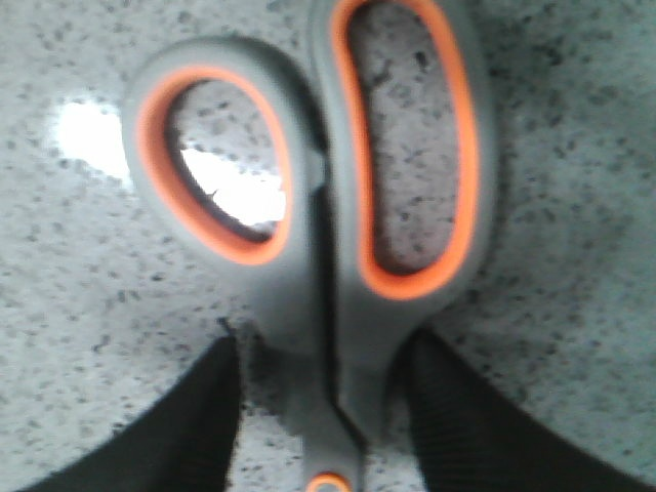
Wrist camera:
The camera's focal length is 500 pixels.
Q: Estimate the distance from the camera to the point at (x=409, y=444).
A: Around 13.2 cm
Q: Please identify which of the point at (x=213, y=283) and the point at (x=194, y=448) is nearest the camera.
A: The point at (x=194, y=448)
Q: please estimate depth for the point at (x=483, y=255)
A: Around 10.9 cm
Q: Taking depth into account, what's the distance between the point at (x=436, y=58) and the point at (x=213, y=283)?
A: Around 7.3 cm
